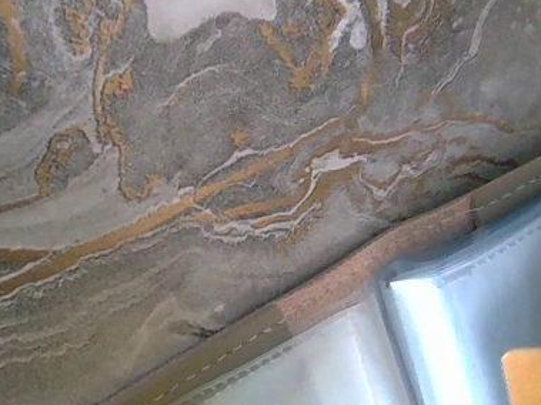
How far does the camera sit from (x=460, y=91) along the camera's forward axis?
0.11 m

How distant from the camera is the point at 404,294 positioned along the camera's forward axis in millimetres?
102

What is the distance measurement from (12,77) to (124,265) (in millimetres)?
31

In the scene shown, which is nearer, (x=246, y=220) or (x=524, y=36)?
(x=246, y=220)

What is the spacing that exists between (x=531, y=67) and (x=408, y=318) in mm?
59

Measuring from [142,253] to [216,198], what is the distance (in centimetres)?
1.5

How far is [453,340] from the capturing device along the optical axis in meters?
0.10

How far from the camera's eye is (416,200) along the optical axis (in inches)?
4.40

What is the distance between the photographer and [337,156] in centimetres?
10.1

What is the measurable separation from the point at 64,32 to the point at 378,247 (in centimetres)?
6.6

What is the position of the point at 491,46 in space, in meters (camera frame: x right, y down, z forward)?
(0.043, -0.030, 0.116)

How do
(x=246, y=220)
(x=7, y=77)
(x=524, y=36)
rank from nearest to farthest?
1. (x=7, y=77)
2. (x=246, y=220)
3. (x=524, y=36)

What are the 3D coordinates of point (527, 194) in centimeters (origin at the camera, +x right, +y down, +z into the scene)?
(5.2, -0.1, 12.0)

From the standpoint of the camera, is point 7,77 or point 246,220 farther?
point 246,220

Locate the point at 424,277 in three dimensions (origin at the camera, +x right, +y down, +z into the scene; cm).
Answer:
(2.6, 1.3, 9.8)

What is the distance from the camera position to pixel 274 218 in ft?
0.32

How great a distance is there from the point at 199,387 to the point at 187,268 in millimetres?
20

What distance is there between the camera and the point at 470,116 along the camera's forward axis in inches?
4.56

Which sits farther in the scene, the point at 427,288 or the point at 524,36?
the point at 524,36

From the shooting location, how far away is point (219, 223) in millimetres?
91

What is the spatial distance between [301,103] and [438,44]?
31 mm

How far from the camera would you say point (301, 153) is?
0.10 m

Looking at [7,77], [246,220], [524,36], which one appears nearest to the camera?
[7,77]
